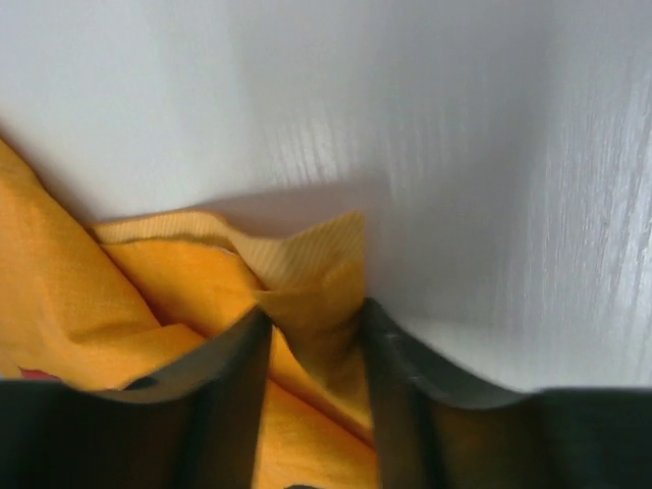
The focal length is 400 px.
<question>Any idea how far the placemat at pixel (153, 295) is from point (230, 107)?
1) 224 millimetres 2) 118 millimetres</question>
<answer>2) 118 millimetres</answer>
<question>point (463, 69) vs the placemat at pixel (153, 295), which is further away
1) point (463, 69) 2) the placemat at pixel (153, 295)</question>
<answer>2) the placemat at pixel (153, 295)</answer>
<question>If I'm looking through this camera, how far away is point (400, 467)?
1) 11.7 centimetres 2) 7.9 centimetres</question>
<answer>2) 7.9 centimetres</answer>
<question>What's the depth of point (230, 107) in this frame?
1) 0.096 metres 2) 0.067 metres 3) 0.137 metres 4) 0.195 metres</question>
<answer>3) 0.137 metres</answer>
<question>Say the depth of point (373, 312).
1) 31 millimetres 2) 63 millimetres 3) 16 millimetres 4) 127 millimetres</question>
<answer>4) 127 millimetres</answer>
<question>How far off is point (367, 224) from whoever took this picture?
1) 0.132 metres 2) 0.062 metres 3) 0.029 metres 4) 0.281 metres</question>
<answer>1) 0.132 metres</answer>
